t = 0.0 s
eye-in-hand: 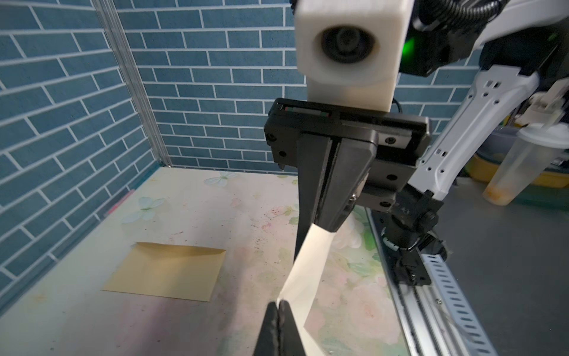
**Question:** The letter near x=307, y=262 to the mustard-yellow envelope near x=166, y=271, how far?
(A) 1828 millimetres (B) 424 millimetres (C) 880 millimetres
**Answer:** (B)

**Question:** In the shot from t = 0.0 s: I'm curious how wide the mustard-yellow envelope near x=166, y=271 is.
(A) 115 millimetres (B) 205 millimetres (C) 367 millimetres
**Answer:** (A)

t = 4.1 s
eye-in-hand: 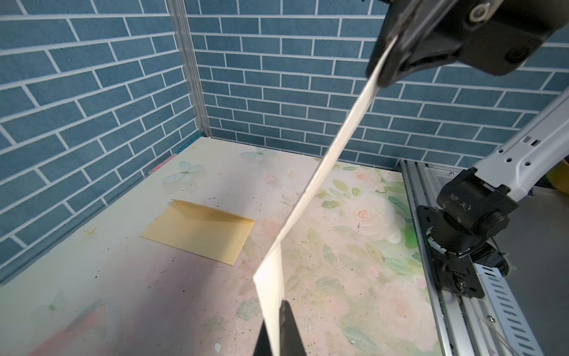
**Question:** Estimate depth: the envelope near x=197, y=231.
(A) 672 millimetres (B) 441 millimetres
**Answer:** (B)

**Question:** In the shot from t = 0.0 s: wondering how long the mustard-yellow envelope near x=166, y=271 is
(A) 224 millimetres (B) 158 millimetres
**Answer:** (A)

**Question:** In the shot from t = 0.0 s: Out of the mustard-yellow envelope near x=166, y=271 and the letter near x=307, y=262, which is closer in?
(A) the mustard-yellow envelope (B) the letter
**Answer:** (B)

